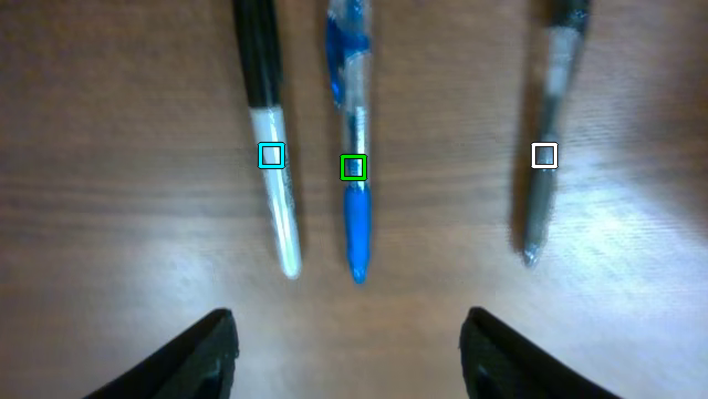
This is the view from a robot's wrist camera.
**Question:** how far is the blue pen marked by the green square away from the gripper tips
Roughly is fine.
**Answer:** ~0.07 m

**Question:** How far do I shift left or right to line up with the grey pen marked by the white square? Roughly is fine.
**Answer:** right: 0.08 m

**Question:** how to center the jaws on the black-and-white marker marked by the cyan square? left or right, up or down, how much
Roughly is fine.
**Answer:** left: 0.03 m, up: 0.02 m

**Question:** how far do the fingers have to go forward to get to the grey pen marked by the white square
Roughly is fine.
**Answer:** ~0.07 m

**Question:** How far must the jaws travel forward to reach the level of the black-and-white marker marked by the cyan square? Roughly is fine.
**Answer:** ~0.07 m

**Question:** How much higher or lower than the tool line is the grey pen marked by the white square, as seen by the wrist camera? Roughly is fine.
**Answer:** up: 0.02 m

